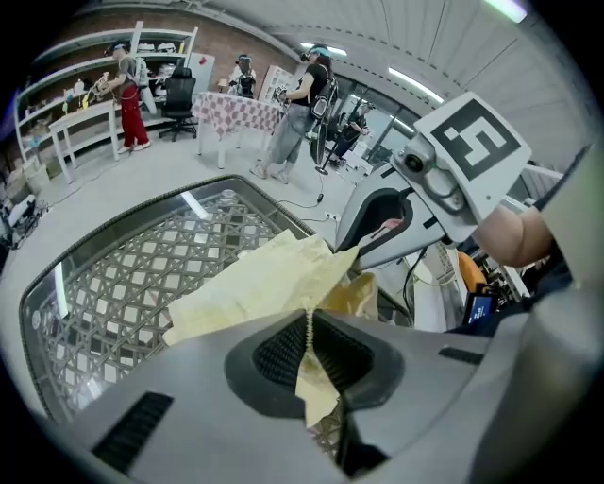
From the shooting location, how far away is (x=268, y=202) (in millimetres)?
346

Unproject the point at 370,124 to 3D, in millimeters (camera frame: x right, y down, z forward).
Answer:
(2092, -3707, 3492)

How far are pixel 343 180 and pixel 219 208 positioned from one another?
3.049 metres

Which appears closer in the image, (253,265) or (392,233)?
(392,233)

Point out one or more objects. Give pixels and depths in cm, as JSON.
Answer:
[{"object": "pants", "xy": [254, 289], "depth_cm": 18.1}]

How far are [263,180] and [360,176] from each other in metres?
3.211

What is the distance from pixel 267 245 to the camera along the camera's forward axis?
24.5 cm

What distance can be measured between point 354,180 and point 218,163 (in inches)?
114.73

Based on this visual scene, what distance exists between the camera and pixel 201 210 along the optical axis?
10.10 inches

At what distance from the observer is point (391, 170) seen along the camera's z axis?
12.6 centimetres

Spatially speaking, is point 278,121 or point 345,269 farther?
point 278,121

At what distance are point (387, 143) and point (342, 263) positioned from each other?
5.316 metres

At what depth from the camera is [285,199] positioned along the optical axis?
1.535 m

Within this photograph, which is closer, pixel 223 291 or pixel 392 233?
pixel 392 233

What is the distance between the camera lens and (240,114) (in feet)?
3.638

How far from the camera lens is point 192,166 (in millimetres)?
1261

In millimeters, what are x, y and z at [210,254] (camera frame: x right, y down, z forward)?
(-158, 22, 217)

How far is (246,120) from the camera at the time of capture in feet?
4.032
